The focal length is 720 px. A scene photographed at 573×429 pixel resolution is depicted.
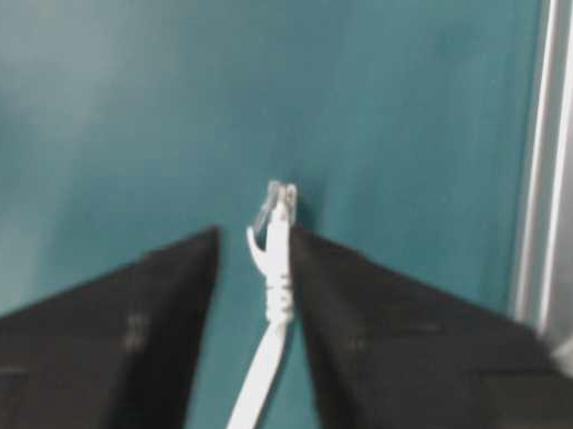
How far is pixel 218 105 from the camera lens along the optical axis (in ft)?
0.72

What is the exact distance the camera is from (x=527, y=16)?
22.4 centimetres

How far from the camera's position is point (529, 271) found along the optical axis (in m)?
0.20

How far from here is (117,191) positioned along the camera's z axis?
0.21 metres

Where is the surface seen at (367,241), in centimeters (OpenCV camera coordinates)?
(2.4, 0.8, 21.2)

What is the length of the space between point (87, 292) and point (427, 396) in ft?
0.17

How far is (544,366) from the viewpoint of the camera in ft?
0.28

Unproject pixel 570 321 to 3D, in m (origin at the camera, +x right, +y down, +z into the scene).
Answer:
(0.072, 0.027, 0.184)

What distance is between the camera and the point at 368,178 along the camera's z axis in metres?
0.21

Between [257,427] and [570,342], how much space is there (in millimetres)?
87

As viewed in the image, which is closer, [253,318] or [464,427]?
[464,427]

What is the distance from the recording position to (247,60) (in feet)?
0.73

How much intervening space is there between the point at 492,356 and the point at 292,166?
0.443 ft

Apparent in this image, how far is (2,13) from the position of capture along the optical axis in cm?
22.5

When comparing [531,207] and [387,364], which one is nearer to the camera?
[387,364]

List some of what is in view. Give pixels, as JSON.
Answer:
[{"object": "cable", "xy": [270, 313]}]

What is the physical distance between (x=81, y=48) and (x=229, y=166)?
0.06 m
